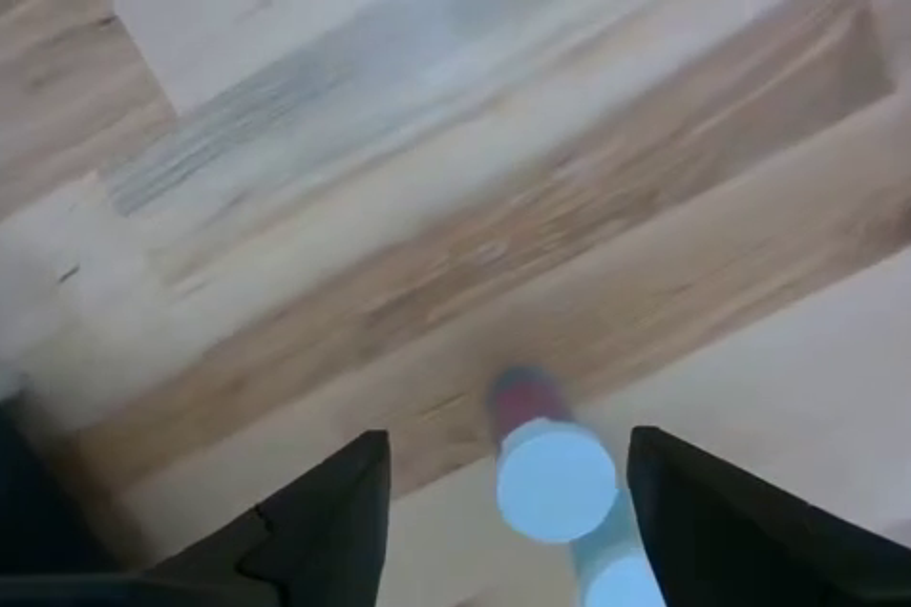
Any idea how wide the white cap at [554, 464] is?
2.6 cm.
Report the depth value at the white cap at [554, 464].
13.3 cm.
